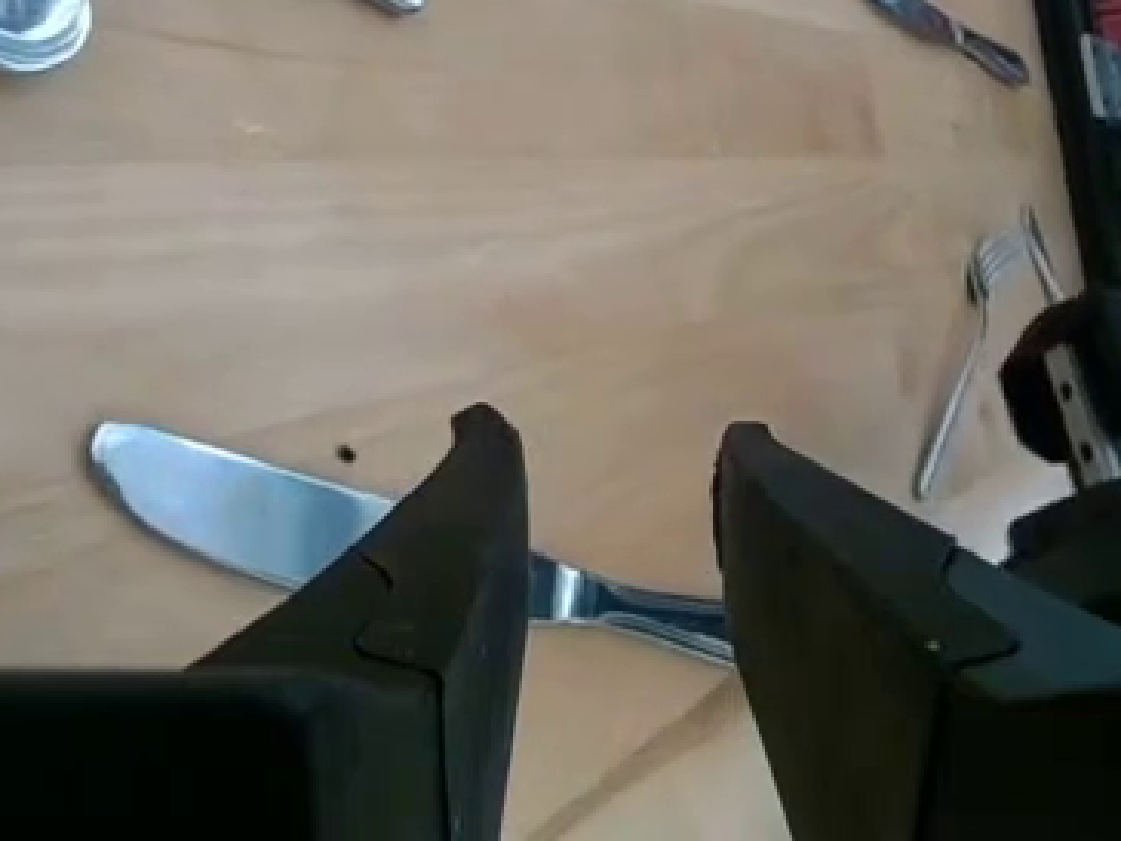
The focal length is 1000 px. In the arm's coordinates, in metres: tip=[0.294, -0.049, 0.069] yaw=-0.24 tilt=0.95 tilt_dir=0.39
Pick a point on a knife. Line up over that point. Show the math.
Knife: at (256, 517)
Spot straight below the gripper: (199, 466)
Error right in the image ≈ 0.011 m
Error up in the image ≈ -0.009 m
Image right, in the arm's axes = (cos(yaw), sin(yaw)) = (cos(-0.24), sin(-0.24)) = (0.971, -0.238)
Image up, in the arm's axes = (-sin(yaw), cos(yaw)) = (0.238, 0.971)
Move = error right * image right + error up * image up = 0.011 * (0.971, -0.238) + (-0.009) * (0.238, 0.971) = (0.009, -0.011) m
Target = tip + move = (0.294, -0.049) + (0.009, -0.011) = (0.303, -0.060) m
Distance to move = sqrt(0.009^2 + (-0.011)^2) = 0.014 m
Already lined up (within 0.02 m)? 0.014 < 0.02, so yes
